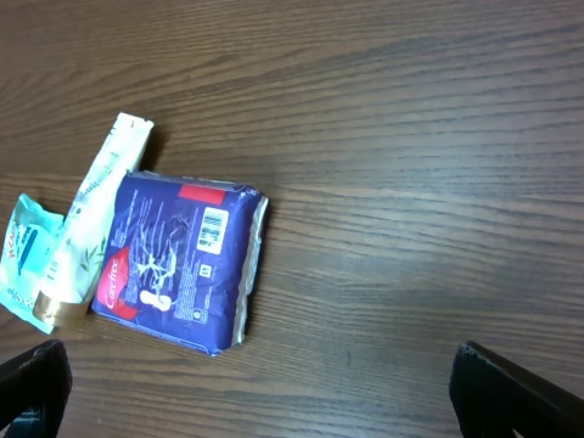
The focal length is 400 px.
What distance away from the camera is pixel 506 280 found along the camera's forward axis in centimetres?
28.7

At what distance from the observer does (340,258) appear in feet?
1.052

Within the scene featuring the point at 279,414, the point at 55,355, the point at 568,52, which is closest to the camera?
the point at 55,355

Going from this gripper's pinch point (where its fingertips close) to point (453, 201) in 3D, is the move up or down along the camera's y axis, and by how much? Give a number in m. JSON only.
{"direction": "up", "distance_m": 0.047}

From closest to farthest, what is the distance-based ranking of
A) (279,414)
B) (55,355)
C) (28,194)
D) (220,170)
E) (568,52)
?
(55,355)
(568,52)
(279,414)
(220,170)
(28,194)

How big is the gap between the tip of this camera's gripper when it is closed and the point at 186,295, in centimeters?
21.2

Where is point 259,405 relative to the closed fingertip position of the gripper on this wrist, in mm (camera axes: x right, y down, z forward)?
(-19, 123, 237)

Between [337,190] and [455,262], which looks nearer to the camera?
[455,262]

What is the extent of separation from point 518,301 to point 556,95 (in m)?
0.144

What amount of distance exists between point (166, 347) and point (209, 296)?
11.3 cm

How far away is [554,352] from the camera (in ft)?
0.905

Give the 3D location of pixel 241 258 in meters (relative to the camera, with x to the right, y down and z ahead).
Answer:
(-0.039, 0.030, 0.299)

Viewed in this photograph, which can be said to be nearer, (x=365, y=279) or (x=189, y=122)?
(x=365, y=279)

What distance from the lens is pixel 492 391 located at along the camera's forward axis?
83mm

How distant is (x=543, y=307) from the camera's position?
11.00 inches

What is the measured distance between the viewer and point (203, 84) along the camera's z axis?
0.369 metres

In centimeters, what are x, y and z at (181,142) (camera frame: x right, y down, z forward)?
(-10.6, -7.3, 37.1)

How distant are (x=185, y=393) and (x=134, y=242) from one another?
151 millimetres

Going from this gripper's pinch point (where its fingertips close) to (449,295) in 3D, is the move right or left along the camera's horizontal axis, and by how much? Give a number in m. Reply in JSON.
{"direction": "right", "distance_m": 0.122}

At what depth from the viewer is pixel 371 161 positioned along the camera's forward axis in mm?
319

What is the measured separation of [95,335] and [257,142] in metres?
0.255

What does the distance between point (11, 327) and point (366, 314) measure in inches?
15.62

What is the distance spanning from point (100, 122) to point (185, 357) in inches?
10.14

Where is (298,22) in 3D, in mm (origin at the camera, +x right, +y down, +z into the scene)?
(5, -172, 345)

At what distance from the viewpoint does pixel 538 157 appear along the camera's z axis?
0.287 metres

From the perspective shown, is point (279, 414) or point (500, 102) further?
point (279, 414)

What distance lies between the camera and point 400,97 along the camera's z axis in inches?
12.44
